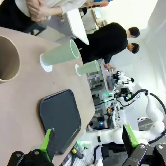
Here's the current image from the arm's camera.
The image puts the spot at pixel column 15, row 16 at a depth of 569 mm.
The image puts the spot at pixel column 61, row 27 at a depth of 3192 mm.
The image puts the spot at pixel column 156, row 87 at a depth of 4335 mm.
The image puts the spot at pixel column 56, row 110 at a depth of 571 mm.
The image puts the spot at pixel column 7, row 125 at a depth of 309 mm.
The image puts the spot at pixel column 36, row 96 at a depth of 473 mm.
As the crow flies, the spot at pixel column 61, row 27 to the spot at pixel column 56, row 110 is 3129 mm.
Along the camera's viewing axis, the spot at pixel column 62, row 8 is 634 mm out.
